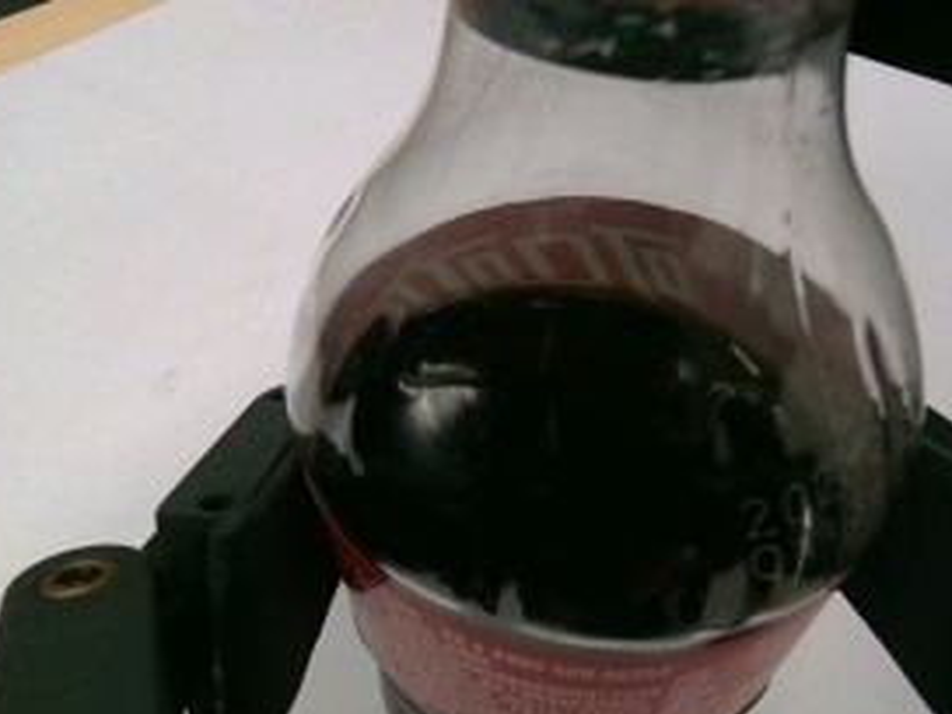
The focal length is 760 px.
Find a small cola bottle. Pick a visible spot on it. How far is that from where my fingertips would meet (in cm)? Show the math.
Where the fingertips would meet: at (594, 463), depth ~ 11.2 cm
Small cola bottle: at (603, 376), depth ~ 6.6 cm
Ahead = object depth - fingertip depth = 6.6 - 11.2 = -4.6 cm
Right of the fingertips ~ -0.4 cm
Down from the fingertips ~ -1.0 cm
Total distance = sqrt(ahead**2 + right**2 + down**2) = sqrt((-4.6)**2 + (-0.4)**2 + (-1.0)**2) = 4.7 cm
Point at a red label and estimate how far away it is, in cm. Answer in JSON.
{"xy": [565, 708], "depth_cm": 7.9}
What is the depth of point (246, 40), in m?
0.386
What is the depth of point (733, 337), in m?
0.066
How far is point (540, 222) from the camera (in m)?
0.065
